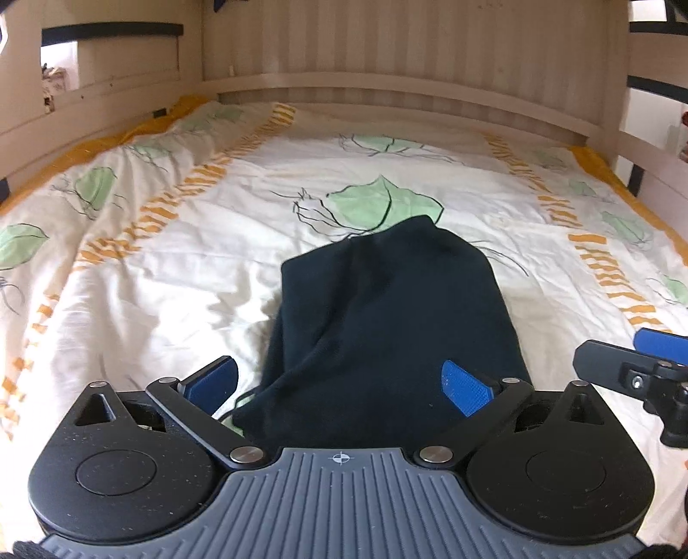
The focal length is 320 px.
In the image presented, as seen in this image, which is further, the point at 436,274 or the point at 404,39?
the point at 404,39

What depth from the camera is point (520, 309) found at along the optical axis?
1.096 ft

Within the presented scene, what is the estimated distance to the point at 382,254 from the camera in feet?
0.987

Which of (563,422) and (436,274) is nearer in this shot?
(563,422)

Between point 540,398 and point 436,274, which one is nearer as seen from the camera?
point 540,398

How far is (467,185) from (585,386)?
2.211 feet

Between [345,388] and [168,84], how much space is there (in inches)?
51.41

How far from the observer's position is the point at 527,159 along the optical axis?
89.7 centimetres

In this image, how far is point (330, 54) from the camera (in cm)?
102.3

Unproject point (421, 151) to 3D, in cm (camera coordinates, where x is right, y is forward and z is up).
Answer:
(23.0, 82.1, 38.5)

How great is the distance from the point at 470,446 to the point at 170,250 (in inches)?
17.85

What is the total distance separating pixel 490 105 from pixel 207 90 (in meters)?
1.186

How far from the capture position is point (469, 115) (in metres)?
1.076

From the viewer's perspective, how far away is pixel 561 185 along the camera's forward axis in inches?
29.23

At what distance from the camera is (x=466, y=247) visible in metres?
0.301

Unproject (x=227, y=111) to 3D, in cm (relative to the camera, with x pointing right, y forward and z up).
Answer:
(-43.0, 104.1, 68.2)

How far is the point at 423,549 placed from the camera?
0.119 ft

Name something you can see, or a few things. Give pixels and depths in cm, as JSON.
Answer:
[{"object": "pale wooden headboard", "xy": [387, 90], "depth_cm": 106.4}, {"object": "cream duvet", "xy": [171, 267], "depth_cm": 38.2}, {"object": "dark navy garment", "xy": [387, 318], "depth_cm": 24.6}]
